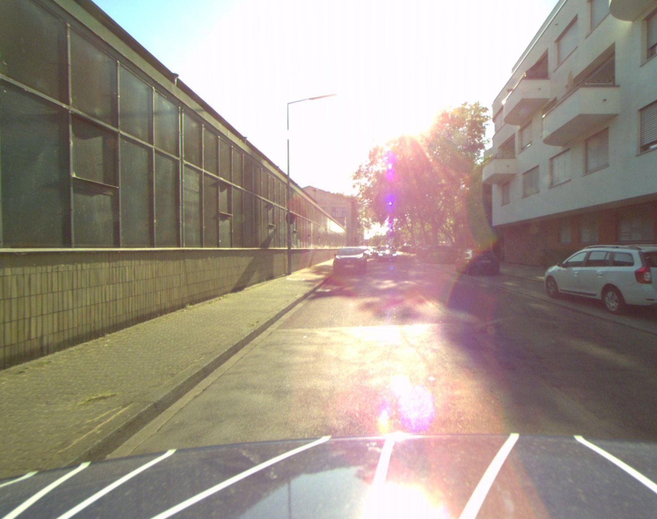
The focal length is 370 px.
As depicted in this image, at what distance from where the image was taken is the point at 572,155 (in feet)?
48.9

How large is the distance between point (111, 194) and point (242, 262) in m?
5.87

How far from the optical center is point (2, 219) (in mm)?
4934

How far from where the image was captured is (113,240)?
21.8ft

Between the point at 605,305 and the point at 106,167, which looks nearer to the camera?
the point at 106,167

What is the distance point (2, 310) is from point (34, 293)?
400mm

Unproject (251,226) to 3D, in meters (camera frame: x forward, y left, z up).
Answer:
(13.46, 2.51, 1.17)

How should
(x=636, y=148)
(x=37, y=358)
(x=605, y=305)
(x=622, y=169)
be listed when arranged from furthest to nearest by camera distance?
(x=622, y=169)
(x=636, y=148)
(x=605, y=305)
(x=37, y=358)

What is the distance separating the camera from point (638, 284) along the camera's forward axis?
252 inches

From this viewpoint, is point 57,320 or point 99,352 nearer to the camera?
point 57,320

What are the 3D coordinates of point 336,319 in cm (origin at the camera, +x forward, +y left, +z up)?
(849, -28, -137)

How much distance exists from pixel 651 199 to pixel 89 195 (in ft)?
55.6

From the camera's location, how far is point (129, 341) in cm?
649

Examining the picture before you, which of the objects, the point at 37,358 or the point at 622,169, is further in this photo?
the point at 622,169

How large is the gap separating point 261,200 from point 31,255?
31.9ft

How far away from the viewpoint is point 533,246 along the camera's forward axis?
23148 mm

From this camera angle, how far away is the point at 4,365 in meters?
4.76

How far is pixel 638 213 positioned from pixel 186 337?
53.4 feet

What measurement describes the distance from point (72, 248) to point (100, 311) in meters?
1.01

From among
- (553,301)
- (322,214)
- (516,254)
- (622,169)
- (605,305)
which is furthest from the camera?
(322,214)

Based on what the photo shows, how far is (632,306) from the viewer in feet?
25.1

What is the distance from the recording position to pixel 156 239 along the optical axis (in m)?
7.94

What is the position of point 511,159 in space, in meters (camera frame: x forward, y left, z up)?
(22.16, -12.17, 6.54)
